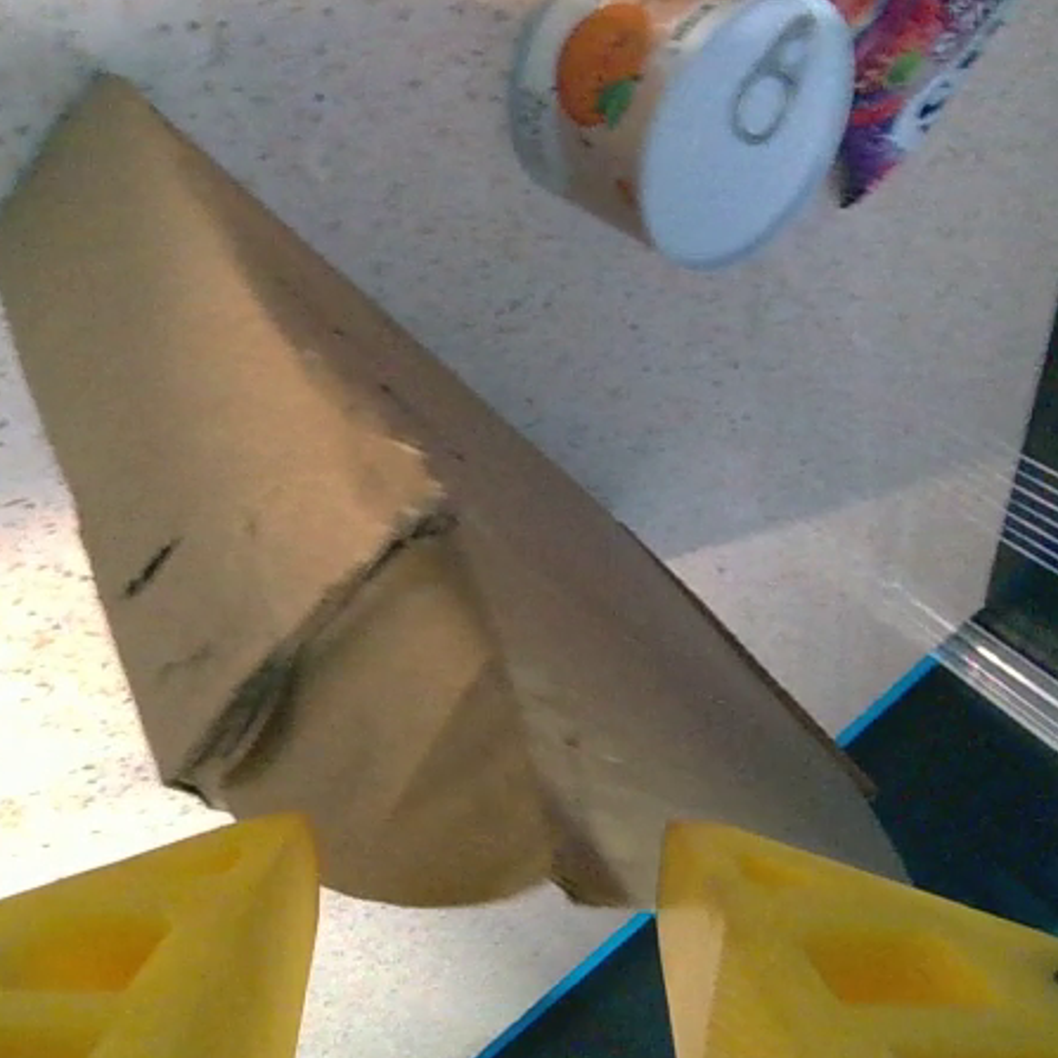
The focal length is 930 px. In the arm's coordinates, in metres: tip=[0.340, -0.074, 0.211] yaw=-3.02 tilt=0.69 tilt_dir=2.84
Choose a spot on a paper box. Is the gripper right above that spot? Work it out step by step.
Paper box: at (389, 630)
Where the gripper would land: (281, 608)
Gap right in the image ≈ 0.008 m
Gap up in the image ≈ 0.002 m
Image right, in the arm's axes = (cos(yaw), sin(yaw)) = (cos(-3.02), sin(-3.02)) = (-0.993, -0.121)
Image up, in the arm's axes = (-sin(yaw), cos(yaw)) = (0.121, -0.993)
Move = gap right × image right + gap up × image up = 0.008 × (-0.993, -0.121) + 0.002 × (0.121, -0.993) = (-0.008, -0.003) m
Target = tip + move = (0.340, -0.074) + (-0.008, -0.003) = (0.332, -0.077) m
Distance to move = √((-0.008)² + (-0.003)²) = 0.009 m
Lined up (within 0.02 m)? 0.009 < 0.02, so yes
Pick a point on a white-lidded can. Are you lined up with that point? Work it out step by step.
White-lidded can: at (682, 93)
Where the gripper would land: (281, 608)
Gap right in the image ≈ 0.157 m
Gap up in the image ≈ 0.014 m
Image right, in the arm's axes = (cos(yaw), sin(yaw)) = (cos(-3.02), sin(-3.02)) = (-0.993, -0.121)
Image up, in the arm's axes = (-sin(yaw), cos(yaw)) = (0.121, -0.993)
Move = gap right × image right + gap up × image up = 0.157 × (-0.993, -0.121) + 0.014 × (0.121, -0.993) = (-0.154, -0.033) m
Target = tip + move = (0.340, -0.074) + (-0.154, -0.033) = (0.186, -0.107) m
Distance to move = √((-0.154)² + (-0.033)²) = 0.157 m
Lined up (within 0.02 m)? 0.157 ≥ 0.02, so no
